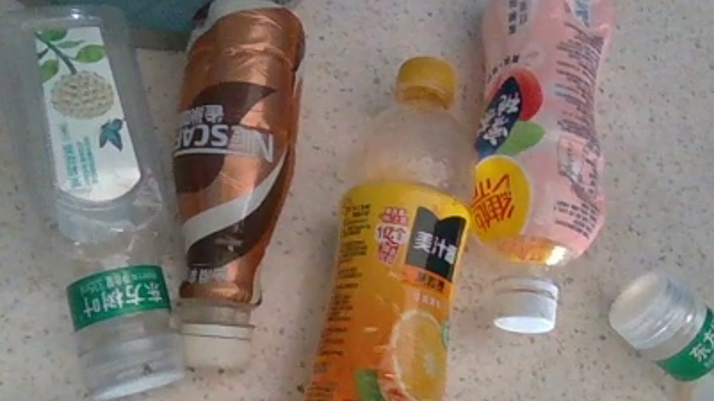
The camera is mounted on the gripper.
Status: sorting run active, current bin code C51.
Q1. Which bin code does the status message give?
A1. The current bin code is C51.

Q2. Determine whether the green-labelled bottle seen at [93, 207] is wider than 9.4 centimeters. True or false?
A2. False.

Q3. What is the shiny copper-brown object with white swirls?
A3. A Nescafé drink bottle

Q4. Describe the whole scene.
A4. Several plastic drink bottles lie on a pale speckled surface. They include clear bottles with green labels, a shiny brown one, an orange one and a pink one. Part of a teal object shows at the top left edge.

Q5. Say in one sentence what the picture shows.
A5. The picture shows a group of plastic drink bottles with colourful labels lying on a speckled surface.

